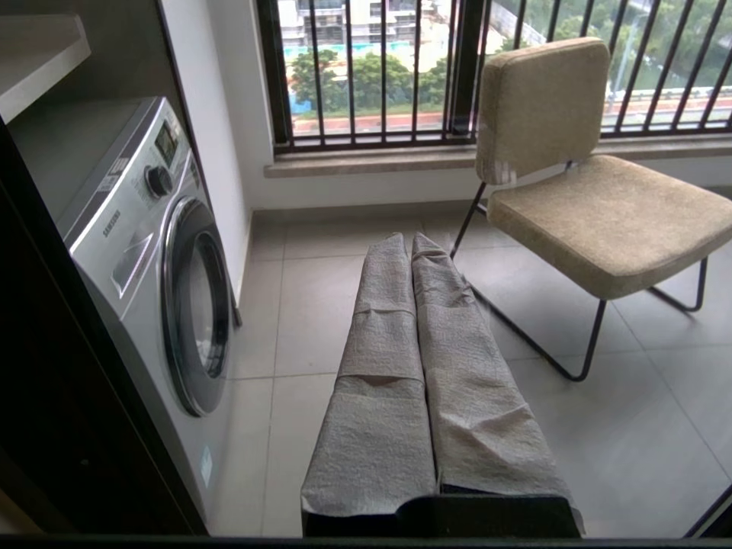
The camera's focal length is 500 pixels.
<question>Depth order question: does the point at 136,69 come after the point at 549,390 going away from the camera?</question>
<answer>no</answer>
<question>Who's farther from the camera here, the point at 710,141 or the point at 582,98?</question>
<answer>the point at 710,141</answer>
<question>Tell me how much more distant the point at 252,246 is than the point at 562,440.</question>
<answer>69 cm</answer>
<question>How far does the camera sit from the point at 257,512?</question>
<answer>119 cm</answer>
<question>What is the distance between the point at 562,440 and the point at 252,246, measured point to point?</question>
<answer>132 cm</answer>
